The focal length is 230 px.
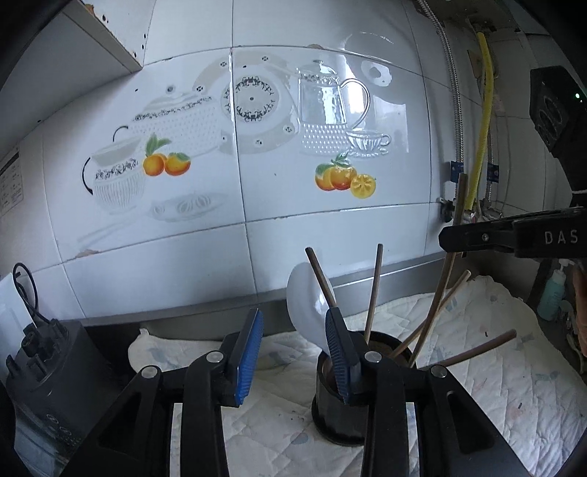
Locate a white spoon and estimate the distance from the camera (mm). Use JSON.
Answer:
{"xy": [306, 304], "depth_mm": 220}

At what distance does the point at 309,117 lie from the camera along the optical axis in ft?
0.859

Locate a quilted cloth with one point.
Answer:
(495, 374)

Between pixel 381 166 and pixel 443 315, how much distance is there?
319 millimetres

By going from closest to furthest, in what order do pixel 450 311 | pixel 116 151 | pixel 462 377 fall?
pixel 116 151 → pixel 462 377 → pixel 450 311

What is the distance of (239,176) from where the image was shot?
0.269m

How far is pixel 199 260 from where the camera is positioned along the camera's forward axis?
294 millimetres

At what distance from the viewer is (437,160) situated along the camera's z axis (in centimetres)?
33.7

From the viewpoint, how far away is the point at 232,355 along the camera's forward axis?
80 millimetres

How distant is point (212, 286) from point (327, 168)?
0.772ft

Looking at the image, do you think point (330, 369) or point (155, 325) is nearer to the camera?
point (330, 369)

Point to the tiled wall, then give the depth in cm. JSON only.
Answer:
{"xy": [256, 239], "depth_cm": 30.6}

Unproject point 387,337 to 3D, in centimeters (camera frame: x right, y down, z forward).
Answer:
(10.9, 9.7, 23.5)

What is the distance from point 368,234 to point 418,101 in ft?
0.880

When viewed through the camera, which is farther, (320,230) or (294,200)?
(320,230)

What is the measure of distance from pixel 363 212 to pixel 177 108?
306mm

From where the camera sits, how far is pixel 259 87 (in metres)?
0.229

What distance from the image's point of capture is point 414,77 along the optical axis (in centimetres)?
26.5

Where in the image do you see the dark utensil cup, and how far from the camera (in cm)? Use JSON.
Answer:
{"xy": [332, 407], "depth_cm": 18.2}

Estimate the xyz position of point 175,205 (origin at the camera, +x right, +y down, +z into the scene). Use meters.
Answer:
(-0.153, -0.064, 0.258)

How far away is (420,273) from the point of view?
383 mm
